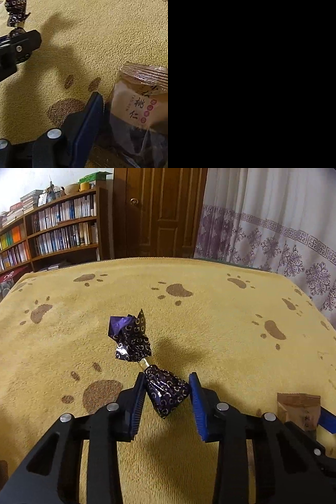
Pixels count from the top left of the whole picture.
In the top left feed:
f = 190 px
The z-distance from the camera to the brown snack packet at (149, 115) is 99 millimetres.
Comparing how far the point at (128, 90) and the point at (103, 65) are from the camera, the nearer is the point at (128, 90).
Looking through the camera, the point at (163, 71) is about 113 millimetres away.
